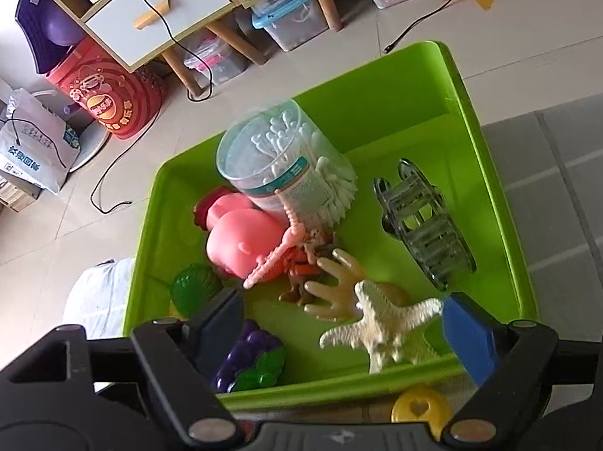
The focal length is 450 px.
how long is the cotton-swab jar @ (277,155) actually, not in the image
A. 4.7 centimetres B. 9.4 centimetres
B.
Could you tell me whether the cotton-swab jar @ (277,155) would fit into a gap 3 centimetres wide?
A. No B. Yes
A.
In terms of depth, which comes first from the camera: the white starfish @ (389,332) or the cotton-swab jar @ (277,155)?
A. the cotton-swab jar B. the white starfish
B.
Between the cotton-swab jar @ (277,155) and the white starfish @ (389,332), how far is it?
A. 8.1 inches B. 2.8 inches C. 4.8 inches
C.
